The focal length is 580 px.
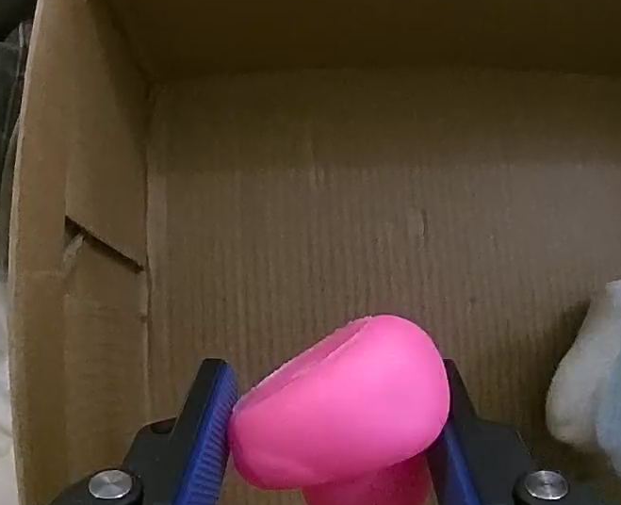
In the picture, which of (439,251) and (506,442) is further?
(439,251)

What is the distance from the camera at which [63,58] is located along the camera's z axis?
13.3cm

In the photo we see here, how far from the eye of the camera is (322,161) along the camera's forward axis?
0.225 m

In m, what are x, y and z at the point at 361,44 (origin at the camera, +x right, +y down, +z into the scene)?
(0.019, -0.080, 0.213)

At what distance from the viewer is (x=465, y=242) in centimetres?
22.0

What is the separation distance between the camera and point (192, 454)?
90 mm

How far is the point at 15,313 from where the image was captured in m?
0.109

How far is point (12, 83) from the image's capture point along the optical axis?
0.662ft

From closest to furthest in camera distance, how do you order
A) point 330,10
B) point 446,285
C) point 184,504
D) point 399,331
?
point 184,504
point 399,331
point 330,10
point 446,285

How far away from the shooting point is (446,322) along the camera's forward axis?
0.213m

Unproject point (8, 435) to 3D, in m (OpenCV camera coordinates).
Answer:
(-0.115, 0.071, 0.192)

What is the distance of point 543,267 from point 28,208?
185mm

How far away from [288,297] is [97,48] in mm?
110

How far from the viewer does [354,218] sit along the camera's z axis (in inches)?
8.69

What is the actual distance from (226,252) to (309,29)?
0.088 m

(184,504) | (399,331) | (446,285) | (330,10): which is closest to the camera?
(184,504)

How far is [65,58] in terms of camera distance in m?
0.134

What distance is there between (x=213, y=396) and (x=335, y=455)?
1.06 inches

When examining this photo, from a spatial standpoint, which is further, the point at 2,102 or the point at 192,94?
the point at 192,94

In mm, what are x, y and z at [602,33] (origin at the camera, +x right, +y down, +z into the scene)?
(117, -87, 199)

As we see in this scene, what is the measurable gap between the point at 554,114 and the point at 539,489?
196mm

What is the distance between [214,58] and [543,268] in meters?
0.154

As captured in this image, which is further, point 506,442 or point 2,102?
point 2,102
